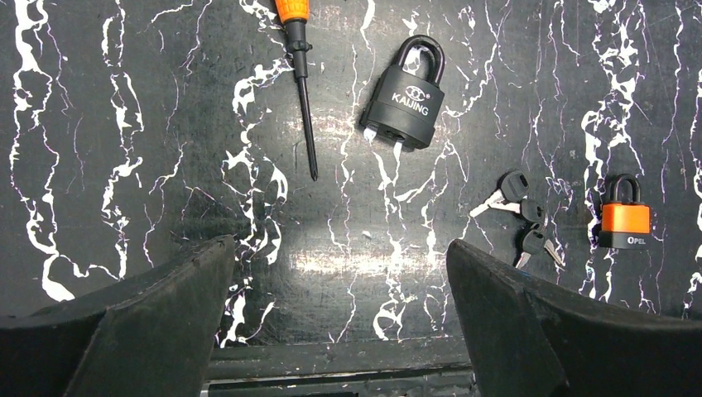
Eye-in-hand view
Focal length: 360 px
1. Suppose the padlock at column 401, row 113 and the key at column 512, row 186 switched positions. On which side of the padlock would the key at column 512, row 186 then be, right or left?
left
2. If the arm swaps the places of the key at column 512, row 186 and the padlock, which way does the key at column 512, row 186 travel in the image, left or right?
left
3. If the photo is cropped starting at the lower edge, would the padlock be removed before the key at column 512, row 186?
no
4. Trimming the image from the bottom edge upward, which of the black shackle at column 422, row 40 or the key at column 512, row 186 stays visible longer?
the black shackle
